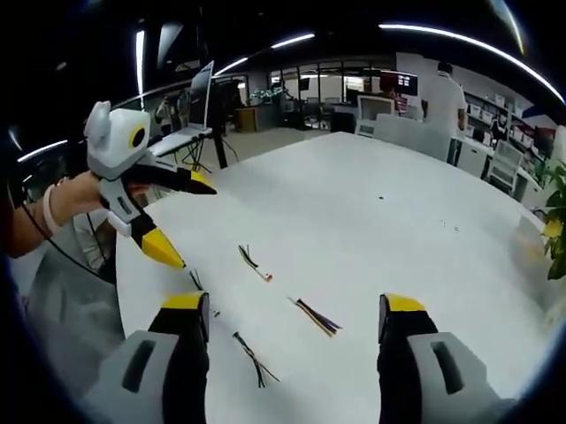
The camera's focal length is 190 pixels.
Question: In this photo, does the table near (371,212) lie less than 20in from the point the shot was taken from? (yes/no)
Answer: Yes.

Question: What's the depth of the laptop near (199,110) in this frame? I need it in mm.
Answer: 529mm.

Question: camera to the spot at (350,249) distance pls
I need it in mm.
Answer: 292mm.

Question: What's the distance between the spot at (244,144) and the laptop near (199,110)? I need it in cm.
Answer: 318.6cm.

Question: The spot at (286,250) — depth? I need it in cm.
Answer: 30.2cm.

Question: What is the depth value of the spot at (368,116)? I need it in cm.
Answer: 190.1cm.

